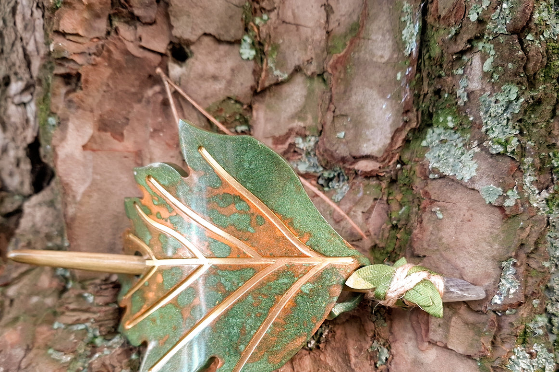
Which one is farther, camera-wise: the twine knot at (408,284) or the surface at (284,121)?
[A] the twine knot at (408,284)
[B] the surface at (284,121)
B
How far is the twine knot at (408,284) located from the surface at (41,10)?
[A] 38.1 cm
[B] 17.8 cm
B
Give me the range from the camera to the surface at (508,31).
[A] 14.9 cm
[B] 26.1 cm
A
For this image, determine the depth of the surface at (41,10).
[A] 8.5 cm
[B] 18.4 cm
B
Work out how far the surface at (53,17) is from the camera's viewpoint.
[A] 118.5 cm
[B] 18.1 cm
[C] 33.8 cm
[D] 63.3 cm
B
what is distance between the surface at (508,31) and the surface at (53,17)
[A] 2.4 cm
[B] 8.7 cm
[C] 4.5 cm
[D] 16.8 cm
D
